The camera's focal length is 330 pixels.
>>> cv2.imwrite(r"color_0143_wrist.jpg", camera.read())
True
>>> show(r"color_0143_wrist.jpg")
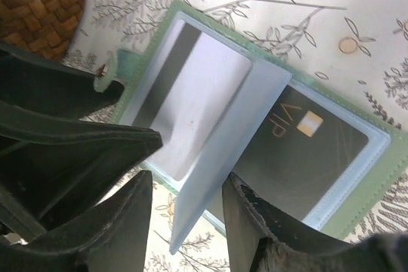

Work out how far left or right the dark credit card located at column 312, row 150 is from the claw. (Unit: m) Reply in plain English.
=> With respect to the gripper tips, the lateral displacement of the dark credit card located at column 312, row 150 is 0.066 metres right.
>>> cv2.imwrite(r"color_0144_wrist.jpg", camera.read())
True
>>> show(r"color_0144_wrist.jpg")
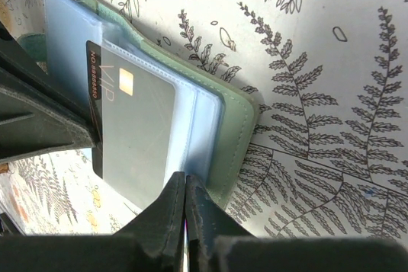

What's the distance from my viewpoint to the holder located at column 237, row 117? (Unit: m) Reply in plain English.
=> From the lens, the holder located at column 237, row 117 is about 0.120 metres away.
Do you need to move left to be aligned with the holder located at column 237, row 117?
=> Nope.
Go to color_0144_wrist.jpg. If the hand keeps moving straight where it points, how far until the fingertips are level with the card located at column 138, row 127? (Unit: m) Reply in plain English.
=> Moving straight along its axis, the tool tip reaches the level of the card located at column 138, row 127 after 0.022 metres.
